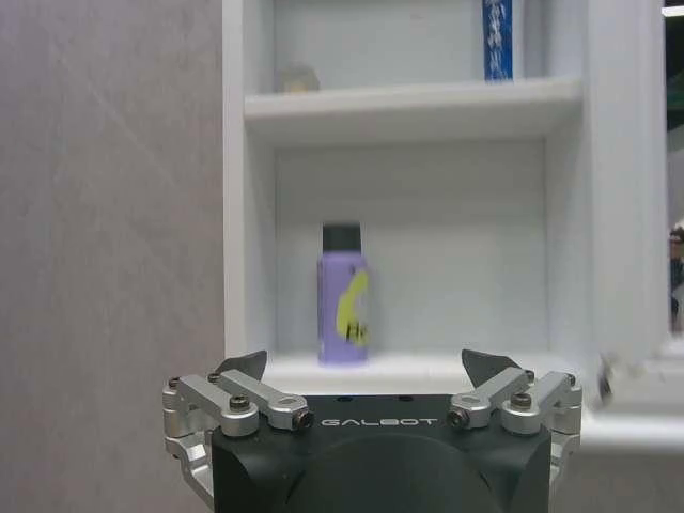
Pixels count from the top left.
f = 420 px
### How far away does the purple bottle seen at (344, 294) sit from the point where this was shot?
32.3 cm

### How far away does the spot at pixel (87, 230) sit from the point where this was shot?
41.2 cm

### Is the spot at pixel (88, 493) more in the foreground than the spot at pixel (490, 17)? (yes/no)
No

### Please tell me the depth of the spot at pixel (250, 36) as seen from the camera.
32.6 cm

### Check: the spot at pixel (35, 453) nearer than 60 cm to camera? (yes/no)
Yes

